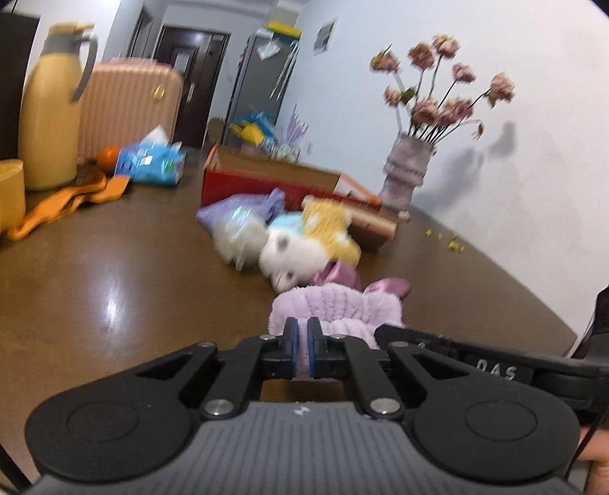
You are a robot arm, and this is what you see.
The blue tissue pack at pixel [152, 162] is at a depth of 17.9 in.
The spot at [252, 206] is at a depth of 15.3 in.
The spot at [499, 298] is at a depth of 18.3 in.
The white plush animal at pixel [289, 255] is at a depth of 11.4 in.
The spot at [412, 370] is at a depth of 2.9 in.
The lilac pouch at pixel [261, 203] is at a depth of 16.0 in.
